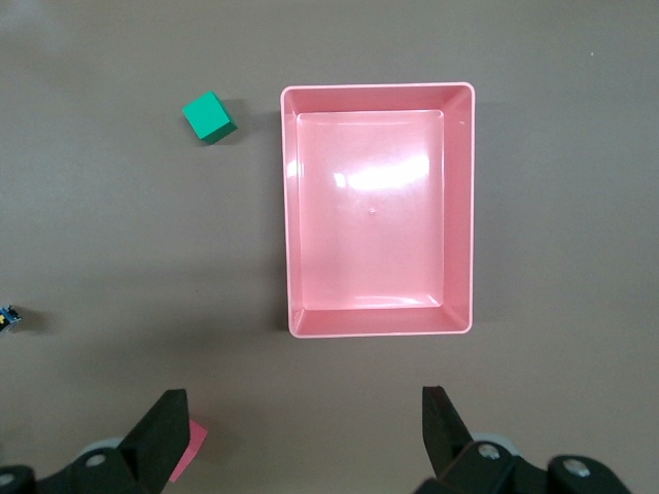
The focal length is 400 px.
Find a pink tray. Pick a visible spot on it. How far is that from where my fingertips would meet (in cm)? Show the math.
Where the fingertips would meet: at (305, 393), depth ≈ 16.4 cm
Pink tray: at (462, 206), depth ≈ 53.8 cm
Ahead = object depth - fingertip depth = 53.8 - 16.4 = 37.4 cm
Right of the fingertips ≈ 18.8 cm
Down from the fingertips ≈ -11.7 cm
Distance = √(ahead² + right² + down²) = √(37.4² + 18.8² + (-11.7)²) = 43.5 cm
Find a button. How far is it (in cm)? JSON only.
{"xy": [8, 319], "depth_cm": 60.3}
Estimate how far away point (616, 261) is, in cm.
61.1
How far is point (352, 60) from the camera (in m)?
0.58
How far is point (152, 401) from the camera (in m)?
0.64
